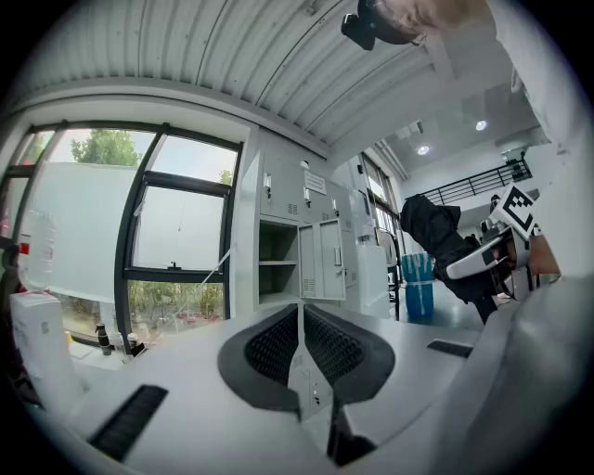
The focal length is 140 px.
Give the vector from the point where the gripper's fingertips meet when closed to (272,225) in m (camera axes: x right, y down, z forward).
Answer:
(-0.161, -0.118, 0.699)

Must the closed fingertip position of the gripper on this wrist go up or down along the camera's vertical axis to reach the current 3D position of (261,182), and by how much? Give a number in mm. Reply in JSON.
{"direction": "up", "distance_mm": 359}

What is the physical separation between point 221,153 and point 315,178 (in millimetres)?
1163

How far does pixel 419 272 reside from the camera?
157.2 cm

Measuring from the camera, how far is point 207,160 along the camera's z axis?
4.027 feet

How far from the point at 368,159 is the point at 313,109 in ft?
14.09

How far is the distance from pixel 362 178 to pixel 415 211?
10.631 feet

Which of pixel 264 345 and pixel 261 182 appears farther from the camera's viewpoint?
pixel 261 182

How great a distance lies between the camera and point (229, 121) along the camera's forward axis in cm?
112.8

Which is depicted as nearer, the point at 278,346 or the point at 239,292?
the point at 278,346

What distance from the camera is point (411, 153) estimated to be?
13.634 ft

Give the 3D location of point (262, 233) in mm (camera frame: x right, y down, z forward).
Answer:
(-285, -29, 1079)

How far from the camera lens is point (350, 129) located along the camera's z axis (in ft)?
5.55

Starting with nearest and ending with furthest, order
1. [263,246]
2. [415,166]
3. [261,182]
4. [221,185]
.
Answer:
1. [261,182]
2. [263,246]
3. [221,185]
4. [415,166]

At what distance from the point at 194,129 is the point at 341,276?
1993mm

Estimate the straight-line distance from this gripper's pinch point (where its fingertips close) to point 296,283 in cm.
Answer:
74.7

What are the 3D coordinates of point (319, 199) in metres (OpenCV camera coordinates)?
(0.157, -0.275, 1.009)

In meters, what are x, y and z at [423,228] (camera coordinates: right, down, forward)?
(0.206, -0.014, 0.185)

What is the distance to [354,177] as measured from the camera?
8.584 feet

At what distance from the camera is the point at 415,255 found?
65.00 inches

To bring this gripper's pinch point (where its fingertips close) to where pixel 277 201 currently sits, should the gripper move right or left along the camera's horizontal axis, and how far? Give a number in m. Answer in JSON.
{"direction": "left", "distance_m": 0.130}

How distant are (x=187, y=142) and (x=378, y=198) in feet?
15.62

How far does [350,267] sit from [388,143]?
5.42 meters

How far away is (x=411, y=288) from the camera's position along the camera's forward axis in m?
1.62

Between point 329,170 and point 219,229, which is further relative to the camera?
point 329,170

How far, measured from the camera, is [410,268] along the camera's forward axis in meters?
1.68

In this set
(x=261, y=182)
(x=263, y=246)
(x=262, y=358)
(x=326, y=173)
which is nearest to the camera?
(x=262, y=358)
